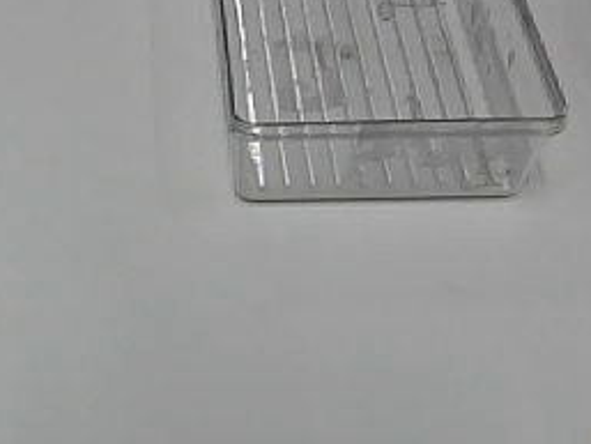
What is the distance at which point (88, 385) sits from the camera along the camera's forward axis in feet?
1.359

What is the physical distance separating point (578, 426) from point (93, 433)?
0.175m

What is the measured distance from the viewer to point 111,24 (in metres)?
0.550

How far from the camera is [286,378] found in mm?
427

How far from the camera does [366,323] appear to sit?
1.473 ft

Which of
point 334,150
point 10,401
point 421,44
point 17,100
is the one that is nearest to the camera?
point 10,401

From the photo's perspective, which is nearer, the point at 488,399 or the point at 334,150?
the point at 488,399

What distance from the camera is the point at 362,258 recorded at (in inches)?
18.52

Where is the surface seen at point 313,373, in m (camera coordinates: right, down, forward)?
(0.007, 0.057, 0.430)

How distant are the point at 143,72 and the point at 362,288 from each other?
6.07 inches

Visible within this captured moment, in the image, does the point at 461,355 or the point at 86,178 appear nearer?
the point at 461,355

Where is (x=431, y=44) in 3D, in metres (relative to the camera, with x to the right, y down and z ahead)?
(0.064, -0.085, 0.562)

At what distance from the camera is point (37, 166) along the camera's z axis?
484 mm

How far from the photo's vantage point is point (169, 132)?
19.92 inches

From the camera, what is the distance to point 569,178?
0.513m

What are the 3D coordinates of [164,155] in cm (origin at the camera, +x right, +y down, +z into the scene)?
(-5.7, -2.9, 49.6)

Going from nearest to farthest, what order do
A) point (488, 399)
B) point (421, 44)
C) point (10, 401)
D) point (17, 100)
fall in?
point (10, 401)
point (488, 399)
point (17, 100)
point (421, 44)

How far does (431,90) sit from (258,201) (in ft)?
0.358

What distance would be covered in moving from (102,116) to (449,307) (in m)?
0.175

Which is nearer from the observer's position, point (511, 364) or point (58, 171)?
point (511, 364)

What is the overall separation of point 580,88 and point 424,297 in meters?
0.152

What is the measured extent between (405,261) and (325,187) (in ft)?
0.152

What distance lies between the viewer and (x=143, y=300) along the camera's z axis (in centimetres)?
44.3
